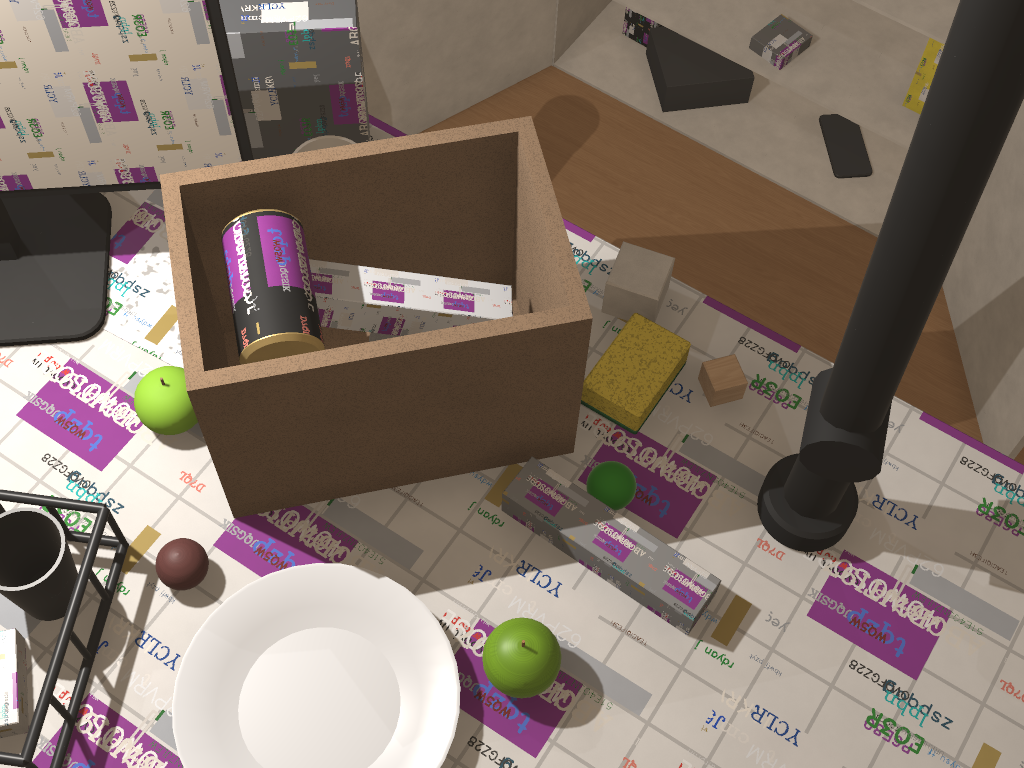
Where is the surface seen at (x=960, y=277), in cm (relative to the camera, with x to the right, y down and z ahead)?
(76.6, -18.2, 230.8)

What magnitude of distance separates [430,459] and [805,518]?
0.319 meters

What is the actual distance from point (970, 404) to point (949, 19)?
63.8 cm

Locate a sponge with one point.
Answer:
[635, 373]

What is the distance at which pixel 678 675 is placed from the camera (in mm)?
1097

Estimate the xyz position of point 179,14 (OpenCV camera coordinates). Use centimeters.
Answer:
(-24.9, -27.7, 101.3)

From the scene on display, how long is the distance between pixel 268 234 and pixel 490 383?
0.688ft

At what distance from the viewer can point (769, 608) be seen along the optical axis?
1127 millimetres

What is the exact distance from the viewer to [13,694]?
104.6 centimetres

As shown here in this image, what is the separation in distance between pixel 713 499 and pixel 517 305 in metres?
0.260

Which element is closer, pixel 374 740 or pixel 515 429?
pixel 374 740

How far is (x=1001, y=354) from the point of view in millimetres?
2151

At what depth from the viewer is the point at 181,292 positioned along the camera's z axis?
100.6 cm

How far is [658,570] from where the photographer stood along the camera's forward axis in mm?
1103

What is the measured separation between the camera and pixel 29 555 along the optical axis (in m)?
1.101

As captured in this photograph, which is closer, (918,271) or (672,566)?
(918,271)

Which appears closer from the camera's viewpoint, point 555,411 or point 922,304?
point 922,304

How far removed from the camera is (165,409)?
1151 millimetres

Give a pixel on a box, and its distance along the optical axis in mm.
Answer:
(610, 545), 1113 mm
